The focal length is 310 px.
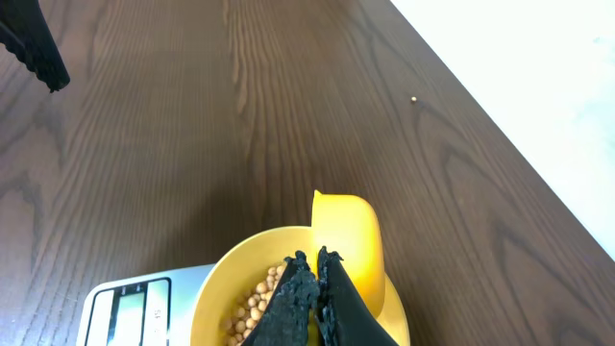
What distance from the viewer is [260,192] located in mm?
316

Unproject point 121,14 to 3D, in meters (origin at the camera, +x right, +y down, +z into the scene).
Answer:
(-0.292, -0.250, 0.493)

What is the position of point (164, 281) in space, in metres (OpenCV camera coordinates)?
(-0.103, 0.081, 0.228)

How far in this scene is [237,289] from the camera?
197mm

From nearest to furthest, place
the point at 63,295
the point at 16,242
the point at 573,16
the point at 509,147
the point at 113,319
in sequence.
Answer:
the point at 113,319, the point at 63,295, the point at 16,242, the point at 573,16, the point at 509,147

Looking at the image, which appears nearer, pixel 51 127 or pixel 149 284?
pixel 149 284

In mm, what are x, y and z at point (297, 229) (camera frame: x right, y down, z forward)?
(-4, 37, 199)

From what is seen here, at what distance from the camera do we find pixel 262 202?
1.014ft

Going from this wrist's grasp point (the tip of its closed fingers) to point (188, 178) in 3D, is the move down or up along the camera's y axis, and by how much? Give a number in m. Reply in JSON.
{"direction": "up", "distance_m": 0.028}

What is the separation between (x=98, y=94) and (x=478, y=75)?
1.700 feet

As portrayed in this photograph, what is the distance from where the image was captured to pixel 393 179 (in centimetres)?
34.9

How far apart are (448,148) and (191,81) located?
343 mm

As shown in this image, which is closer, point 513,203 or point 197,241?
point 197,241

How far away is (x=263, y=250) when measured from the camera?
0.662 ft

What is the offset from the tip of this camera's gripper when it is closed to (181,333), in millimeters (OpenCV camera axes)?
(-83, 74, 114)

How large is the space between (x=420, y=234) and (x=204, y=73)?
33.9 cm

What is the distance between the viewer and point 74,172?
304 millimetres

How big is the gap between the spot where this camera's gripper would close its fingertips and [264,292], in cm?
12.2

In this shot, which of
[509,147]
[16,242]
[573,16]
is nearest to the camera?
[16,242]

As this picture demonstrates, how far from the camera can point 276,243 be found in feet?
0.666

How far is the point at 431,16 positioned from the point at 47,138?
0.591 m

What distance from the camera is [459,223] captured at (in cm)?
32.2

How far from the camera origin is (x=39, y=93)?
0.365 metres

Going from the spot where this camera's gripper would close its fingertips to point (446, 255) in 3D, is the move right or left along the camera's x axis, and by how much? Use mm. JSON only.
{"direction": "right", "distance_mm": 136}

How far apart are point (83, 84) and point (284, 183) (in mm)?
287

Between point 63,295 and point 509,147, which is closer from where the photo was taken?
point 63,295

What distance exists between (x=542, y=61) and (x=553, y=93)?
0.042 meters
